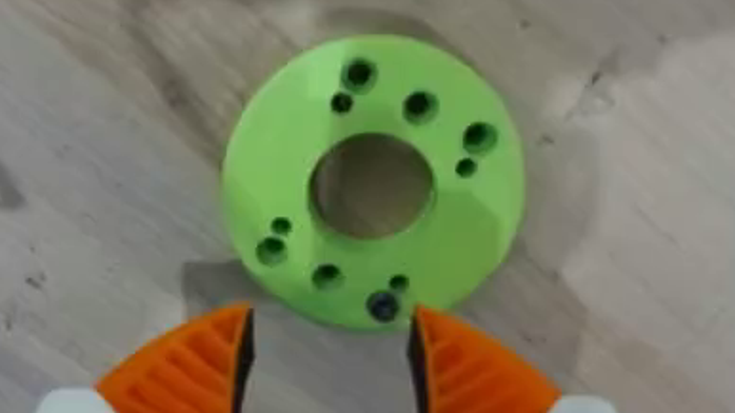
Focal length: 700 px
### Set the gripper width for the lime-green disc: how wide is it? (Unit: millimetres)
It measures about 89 millimeters.

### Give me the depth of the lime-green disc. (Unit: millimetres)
About 197 millimeters from the camera.

